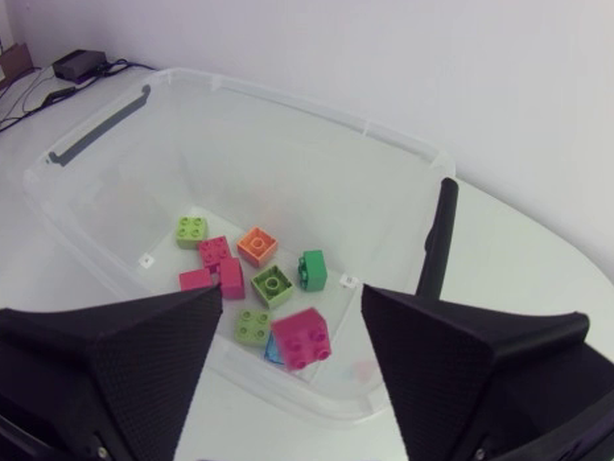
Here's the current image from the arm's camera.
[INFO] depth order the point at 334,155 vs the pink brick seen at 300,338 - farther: the point at 334,155
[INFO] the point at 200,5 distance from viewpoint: 0.436 m
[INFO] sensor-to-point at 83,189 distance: 0.208 m
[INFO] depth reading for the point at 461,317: 0.064 m
